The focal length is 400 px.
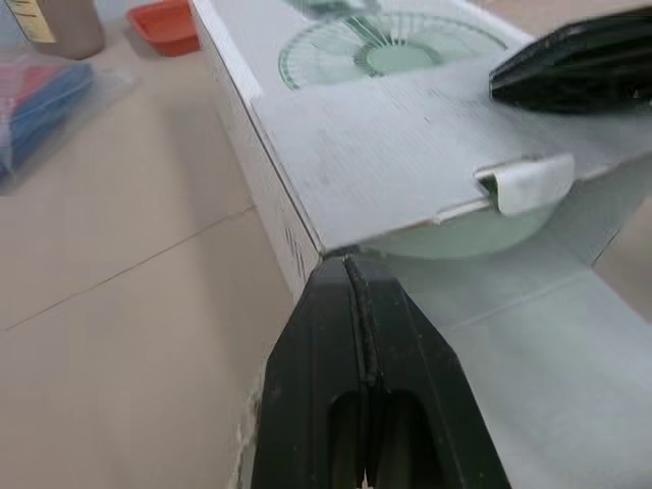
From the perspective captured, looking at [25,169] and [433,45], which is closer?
[433,45]

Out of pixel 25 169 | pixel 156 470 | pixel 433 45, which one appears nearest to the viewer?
pixel 156 470

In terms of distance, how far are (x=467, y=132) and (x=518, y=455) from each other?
0.120 metres

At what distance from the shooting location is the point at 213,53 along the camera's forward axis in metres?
0.215

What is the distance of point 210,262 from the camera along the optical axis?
0.701ft

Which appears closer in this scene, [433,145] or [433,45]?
[433,145]

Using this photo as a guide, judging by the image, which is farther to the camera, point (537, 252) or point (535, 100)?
point (537, 252)

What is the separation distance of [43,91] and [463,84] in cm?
29.7

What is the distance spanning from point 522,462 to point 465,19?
8.27 inches

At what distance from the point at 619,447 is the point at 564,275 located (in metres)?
0.079

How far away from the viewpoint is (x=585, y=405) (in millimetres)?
157

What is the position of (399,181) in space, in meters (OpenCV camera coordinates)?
(0.023, -0.020, 0.127)

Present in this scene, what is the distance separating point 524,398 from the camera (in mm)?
160

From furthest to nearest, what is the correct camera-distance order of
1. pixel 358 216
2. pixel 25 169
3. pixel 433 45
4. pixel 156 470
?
pixel 25 169 → pixel 433 45 → pixel 156 470 → pixel 358 216

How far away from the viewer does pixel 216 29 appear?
209 mm

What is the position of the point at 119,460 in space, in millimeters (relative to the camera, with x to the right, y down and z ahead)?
(-77, 81, 149)

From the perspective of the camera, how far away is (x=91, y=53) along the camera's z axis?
0.396 m

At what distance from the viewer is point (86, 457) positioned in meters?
0.150

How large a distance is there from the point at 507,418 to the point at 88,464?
0.161 m

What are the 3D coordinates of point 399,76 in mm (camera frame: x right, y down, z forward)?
(32, -72, 170)

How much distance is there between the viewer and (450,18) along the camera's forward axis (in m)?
0.212

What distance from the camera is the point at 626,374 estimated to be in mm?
165

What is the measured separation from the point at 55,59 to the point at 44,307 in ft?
0.850
